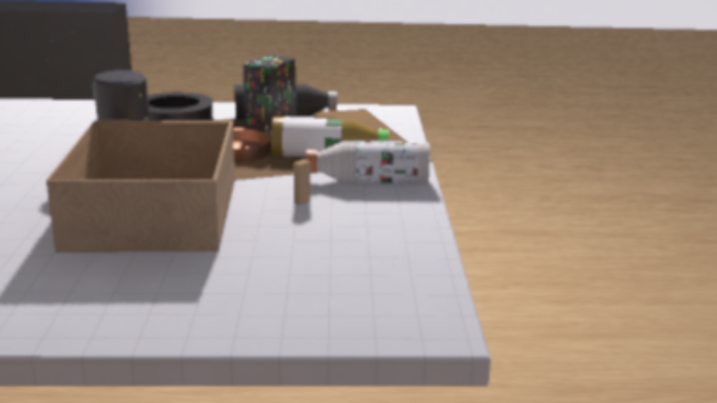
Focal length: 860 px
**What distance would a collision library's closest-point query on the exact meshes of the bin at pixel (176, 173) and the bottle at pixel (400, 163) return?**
Approximately 9.1 cm.

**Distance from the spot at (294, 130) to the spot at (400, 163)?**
Approximately 17.2 cm.

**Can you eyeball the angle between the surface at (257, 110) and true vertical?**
Approximately 0 deg.

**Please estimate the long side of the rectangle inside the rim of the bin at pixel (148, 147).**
Approximately 20.2 cm.

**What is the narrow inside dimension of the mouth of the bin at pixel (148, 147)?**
Approximately 16.2 cm.

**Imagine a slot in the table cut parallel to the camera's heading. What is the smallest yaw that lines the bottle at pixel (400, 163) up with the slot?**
Approximately 88 deg.

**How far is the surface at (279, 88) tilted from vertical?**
Approximately 0 deg.

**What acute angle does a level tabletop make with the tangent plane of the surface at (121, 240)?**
Approximately 90 deg.

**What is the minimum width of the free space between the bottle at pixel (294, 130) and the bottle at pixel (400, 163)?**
Approximately 4.2 cm.

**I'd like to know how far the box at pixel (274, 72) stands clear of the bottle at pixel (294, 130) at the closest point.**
Approximately 2.1 cm.

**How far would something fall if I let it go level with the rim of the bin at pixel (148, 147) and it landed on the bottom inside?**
Approximately 7.7 cm.

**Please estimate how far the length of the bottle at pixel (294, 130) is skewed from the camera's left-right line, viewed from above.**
Approximately 3 deg.

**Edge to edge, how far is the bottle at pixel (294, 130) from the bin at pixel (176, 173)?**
Approximately 9.0 cm.

